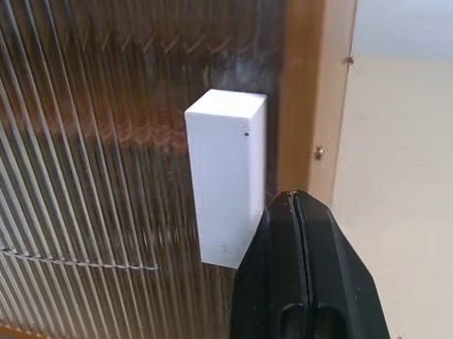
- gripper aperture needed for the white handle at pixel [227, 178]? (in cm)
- approximately 1.9 cm
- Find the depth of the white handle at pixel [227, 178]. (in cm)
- approximately 9.9 cm
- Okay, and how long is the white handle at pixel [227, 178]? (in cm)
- approximately 5.1 cm
